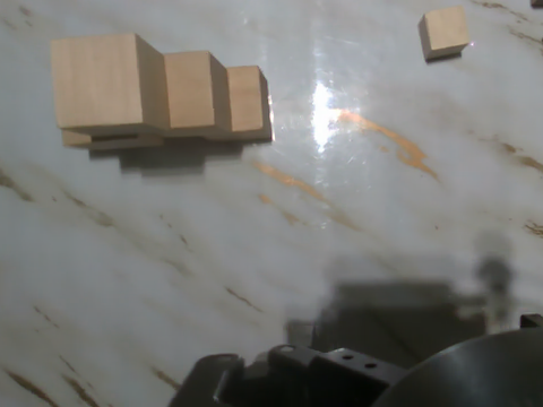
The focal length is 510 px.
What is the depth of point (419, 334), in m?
0.428
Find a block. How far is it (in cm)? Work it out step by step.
Position in the image: (444, 24)
Endpoints: (421, 37), (466, 28)
Span in pixels = √((466 - 421)² + (37 - 28)²) = 46 px
True span ≈ 3.4 cm
Distance from the camera = focal length × true span / span in pixels = 510 × 3.4 / 46 = 37.7 cm
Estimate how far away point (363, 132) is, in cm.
42.5
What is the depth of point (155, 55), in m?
0.310
